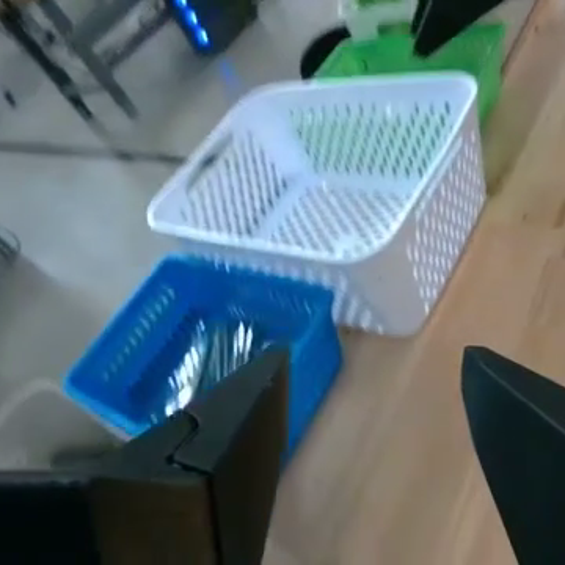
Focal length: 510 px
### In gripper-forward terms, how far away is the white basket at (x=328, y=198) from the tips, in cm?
The white basket at (x=328, y=198): 31.9 centimeters.

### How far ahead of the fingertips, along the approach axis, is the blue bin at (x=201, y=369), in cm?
That'd be 20.7 centimeters.

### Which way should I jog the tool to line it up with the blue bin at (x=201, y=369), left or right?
Left, that's it.

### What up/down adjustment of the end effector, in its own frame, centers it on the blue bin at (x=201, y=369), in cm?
Move the gripper 11.5 centimeters down.

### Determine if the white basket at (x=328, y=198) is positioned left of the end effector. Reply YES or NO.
YES

